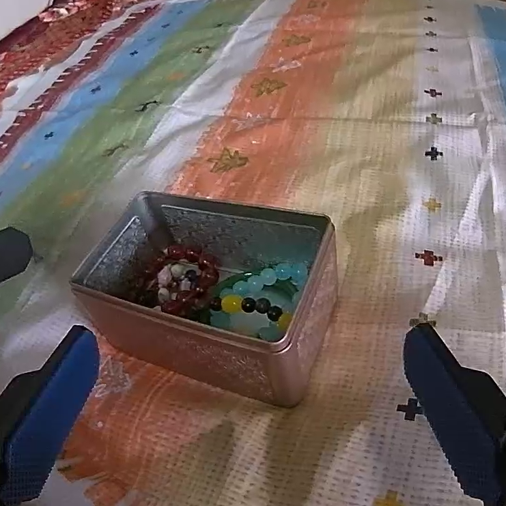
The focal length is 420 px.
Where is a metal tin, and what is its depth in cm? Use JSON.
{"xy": [246, 235], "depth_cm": 27.7}
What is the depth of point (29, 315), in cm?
29.8
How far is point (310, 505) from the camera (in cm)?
17.0
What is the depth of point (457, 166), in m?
0.338
